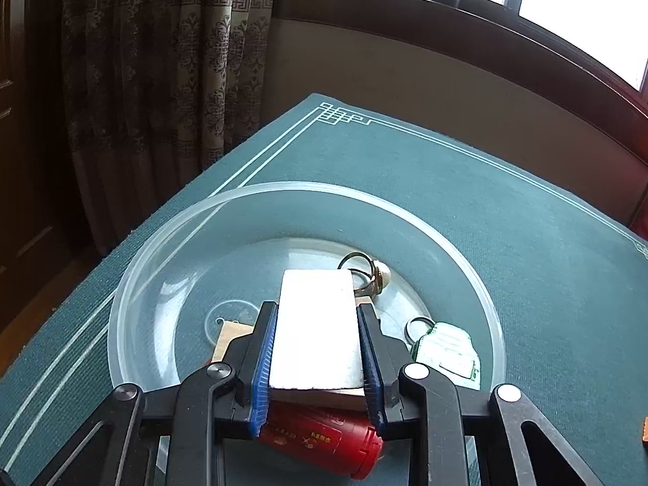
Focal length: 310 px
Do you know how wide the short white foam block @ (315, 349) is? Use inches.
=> About 1.1 in, judging by the image.
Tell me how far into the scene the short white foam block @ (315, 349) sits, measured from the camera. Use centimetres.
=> The camera is 9.6 cm from the short white foam block @ (315, 349).
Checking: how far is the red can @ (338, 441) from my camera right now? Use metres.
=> 0.110 m from the camera.
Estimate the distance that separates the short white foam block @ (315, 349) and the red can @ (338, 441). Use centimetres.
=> 5.4 cm or so.
